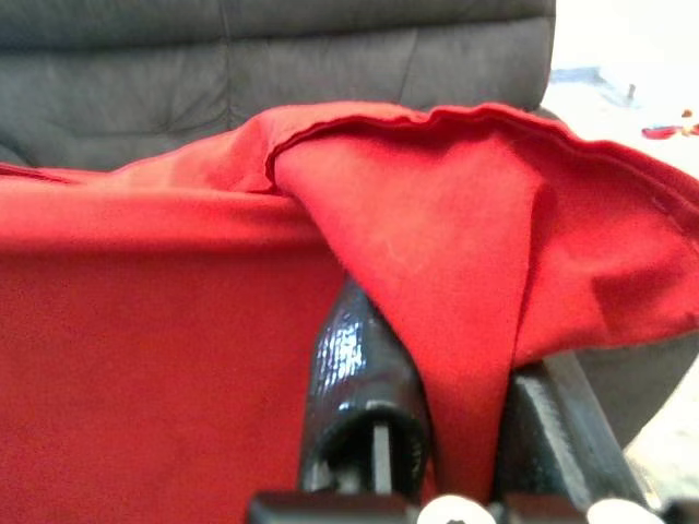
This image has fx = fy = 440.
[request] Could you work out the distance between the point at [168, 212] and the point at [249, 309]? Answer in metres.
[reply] roughly 0.03 m
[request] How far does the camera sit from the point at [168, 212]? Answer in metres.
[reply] That's 0.09 m.
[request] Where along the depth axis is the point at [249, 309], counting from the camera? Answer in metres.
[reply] Close to 0.10 m.
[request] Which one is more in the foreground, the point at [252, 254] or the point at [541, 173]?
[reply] The point at [541, 173], I think.
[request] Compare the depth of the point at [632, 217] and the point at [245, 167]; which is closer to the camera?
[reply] the point at [632, 217]
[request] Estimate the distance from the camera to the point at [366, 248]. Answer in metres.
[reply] It's about 0.06 m away.
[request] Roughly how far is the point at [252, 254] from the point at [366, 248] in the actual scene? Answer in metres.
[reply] Roughly 0.04 m in a straight line.
